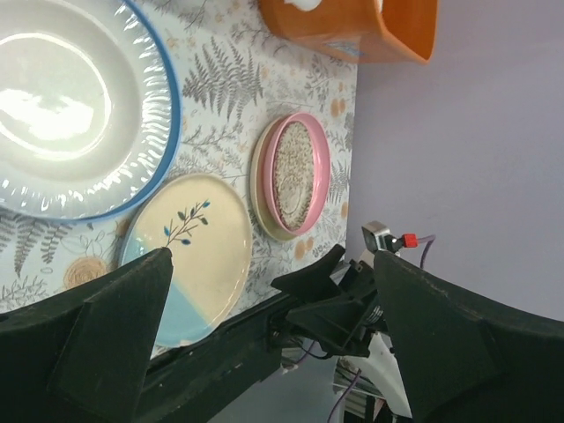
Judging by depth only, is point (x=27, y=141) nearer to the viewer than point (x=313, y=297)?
Yes.

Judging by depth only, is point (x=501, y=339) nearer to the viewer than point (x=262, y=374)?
Yes.

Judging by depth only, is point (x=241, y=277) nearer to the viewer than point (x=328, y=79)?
Yes.

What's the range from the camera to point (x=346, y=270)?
It's 54.3 centimeters away.

